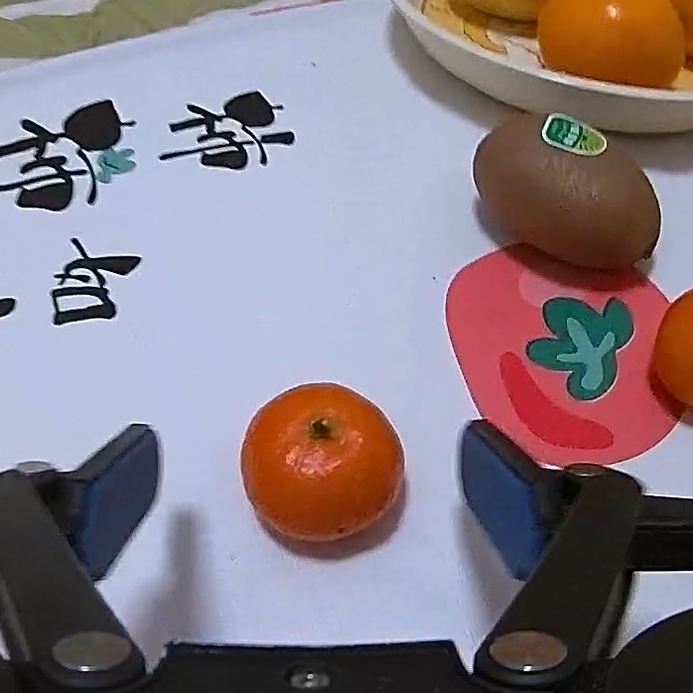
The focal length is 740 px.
Imagine wiping the image blank with a sideways stroke beginning at the right border. Does the white cloth at pixel (x=220, y=276) vanish ahead of the centre point?
no
From the camera's view, which side of the small orange at pixel (x=323, y=461) faces away from the kiwi, left or right, so a sideways reach there won't hit the kiwi?
left
If the kiwi drifted to the right in the image, would it gain clearance from the small orange at pixel (x=323, y=461)?
yes
If this photo were rotated a quarter turn anticlockwise, which part would the white cloth at pixel (x=220, y=276) end up in, top or bottom?
bottom
